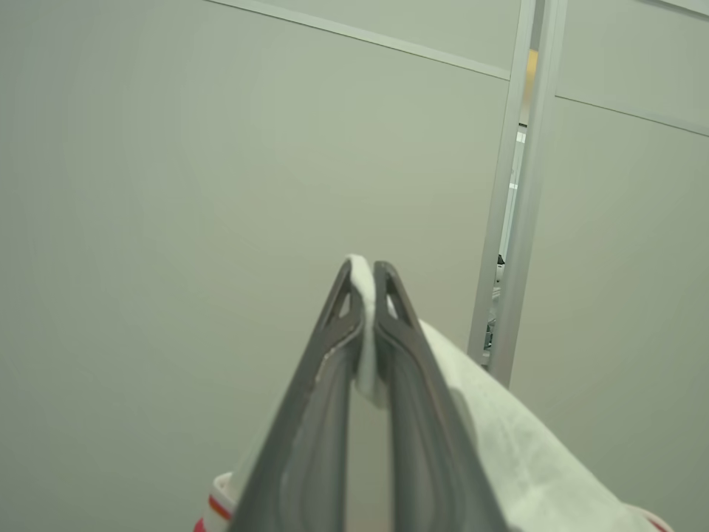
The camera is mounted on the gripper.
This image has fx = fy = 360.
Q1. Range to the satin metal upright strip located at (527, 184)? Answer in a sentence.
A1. Measured from the camera, the satin metal upright strip located at (527, 184) is 61.3 cm away.

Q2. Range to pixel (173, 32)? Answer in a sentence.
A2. Measured from the camera, pixel (173, 32) is 53.3 cm away.

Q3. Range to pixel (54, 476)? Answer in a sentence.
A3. Measured from the camera, pixel (54, 476) is 51.9 cm away.

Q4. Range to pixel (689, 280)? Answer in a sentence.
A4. Measured from the camera, pixel (689, 280) is 65.8 cm away.

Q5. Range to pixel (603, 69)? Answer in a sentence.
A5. Measured from the camera, pixel (603, 69) is 61.2 cm away.

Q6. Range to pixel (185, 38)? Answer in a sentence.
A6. Measured from the camera, pixel (185, 38) is 53.6 cm away.

